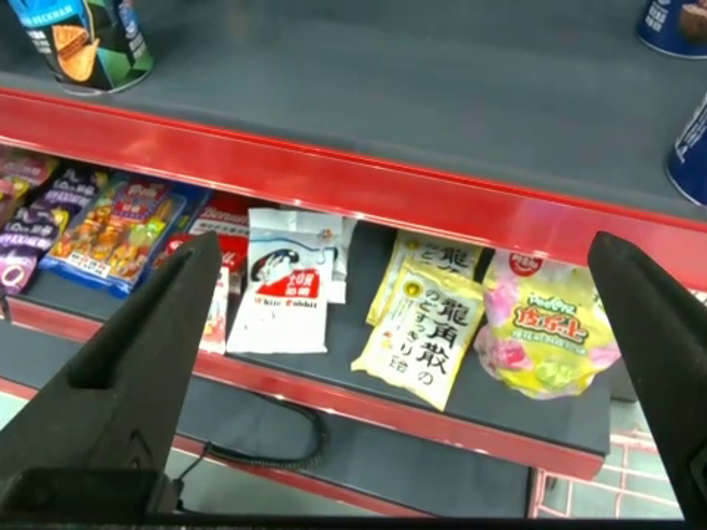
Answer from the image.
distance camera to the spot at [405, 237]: 29 inches.
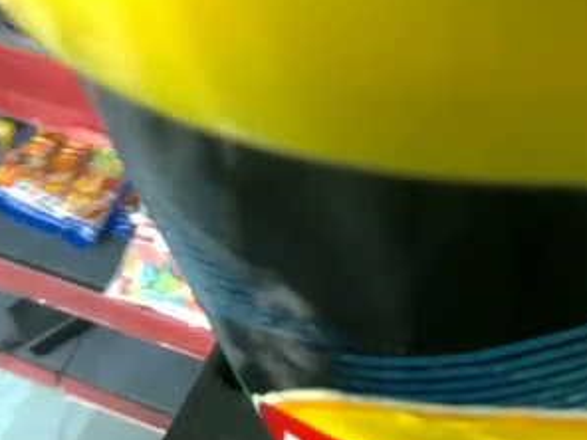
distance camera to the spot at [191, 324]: 29 inches.
